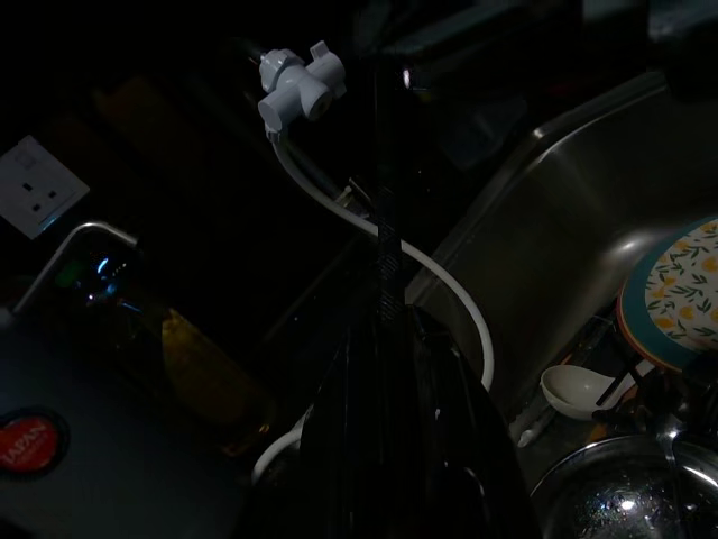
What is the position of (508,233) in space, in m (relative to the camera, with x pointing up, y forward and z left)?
(0.046, 0.546, -0.176)

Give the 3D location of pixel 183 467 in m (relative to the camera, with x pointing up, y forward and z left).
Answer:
(-0.149, 0.335, 0.136)

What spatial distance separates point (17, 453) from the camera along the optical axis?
279 mm

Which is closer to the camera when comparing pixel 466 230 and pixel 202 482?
pixel 202 482

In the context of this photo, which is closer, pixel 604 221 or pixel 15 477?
pixel 15 477

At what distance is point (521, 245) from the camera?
0.549 metres

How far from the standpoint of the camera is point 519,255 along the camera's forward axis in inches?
21.55

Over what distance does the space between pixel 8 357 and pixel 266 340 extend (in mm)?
270

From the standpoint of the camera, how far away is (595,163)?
0.547 meters

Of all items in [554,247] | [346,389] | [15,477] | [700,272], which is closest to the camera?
[346,389]

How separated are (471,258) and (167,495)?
380 mm

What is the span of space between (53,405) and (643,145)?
2.009 feet

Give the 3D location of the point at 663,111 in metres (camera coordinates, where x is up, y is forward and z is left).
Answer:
(0.169, 0.475, -0.319)

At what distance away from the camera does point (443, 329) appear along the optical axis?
9.1 cm

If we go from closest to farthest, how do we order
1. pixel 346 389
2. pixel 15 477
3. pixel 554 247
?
pixel 346 389, pixel 15 477, pixel 554 247

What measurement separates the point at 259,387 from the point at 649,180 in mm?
504

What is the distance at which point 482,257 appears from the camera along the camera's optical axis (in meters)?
0.529

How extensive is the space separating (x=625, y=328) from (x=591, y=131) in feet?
0.798

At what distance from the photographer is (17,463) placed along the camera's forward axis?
0.278 metres

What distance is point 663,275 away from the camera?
1.499 ft

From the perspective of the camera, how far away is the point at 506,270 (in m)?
0.538

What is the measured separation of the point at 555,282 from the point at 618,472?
273 millimetres

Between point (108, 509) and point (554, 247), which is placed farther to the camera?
point (554, 247)
